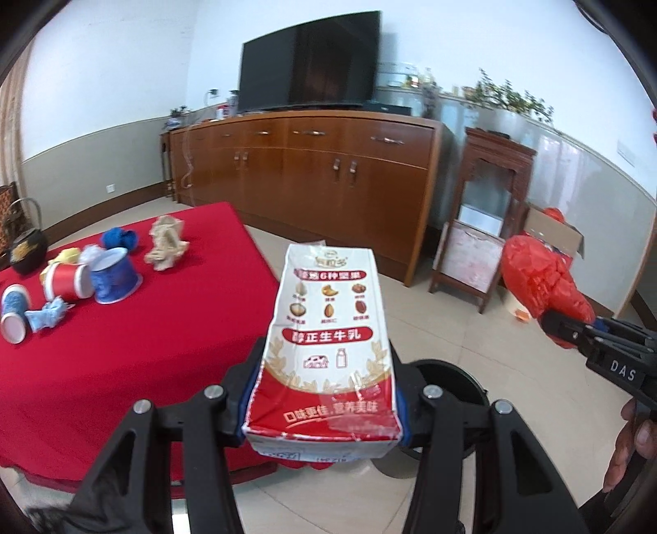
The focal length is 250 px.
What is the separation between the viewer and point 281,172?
1.307 m

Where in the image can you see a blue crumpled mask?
(45, 318)

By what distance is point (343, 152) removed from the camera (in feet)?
3.456

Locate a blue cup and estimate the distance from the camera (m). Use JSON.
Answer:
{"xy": [115, 276], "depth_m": 0.262}

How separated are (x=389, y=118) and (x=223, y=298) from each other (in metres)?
0.984

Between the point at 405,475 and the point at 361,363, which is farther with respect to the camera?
the point at 405,475

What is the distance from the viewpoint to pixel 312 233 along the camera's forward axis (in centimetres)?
138.0

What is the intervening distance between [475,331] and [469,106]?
1.064 m

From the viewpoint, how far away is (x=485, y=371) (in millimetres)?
737

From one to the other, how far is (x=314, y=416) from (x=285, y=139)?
4.559 feet

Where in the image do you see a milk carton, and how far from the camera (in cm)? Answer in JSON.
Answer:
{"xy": [329, 349], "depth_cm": 9.5}

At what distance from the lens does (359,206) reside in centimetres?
113.8

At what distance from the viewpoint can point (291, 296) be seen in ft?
0.383

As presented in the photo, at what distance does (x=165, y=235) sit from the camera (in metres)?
0.353

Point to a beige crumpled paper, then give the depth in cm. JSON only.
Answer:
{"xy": [166, 242], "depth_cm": 35.0}

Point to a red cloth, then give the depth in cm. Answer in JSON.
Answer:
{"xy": [136, 329], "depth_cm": 23.4}

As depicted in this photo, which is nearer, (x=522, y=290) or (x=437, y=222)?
(x=522, y=290)

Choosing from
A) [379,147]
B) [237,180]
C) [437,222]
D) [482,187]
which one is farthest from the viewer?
[237,180]

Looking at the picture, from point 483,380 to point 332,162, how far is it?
1134mm

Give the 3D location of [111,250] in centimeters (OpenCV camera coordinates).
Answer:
(-32.4, -4.7, 28.7)

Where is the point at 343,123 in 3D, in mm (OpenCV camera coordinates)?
(104, -716, 984)

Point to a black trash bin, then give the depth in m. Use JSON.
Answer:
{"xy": [460, 382], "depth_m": 0.465}

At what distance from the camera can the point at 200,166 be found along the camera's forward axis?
5.648ft
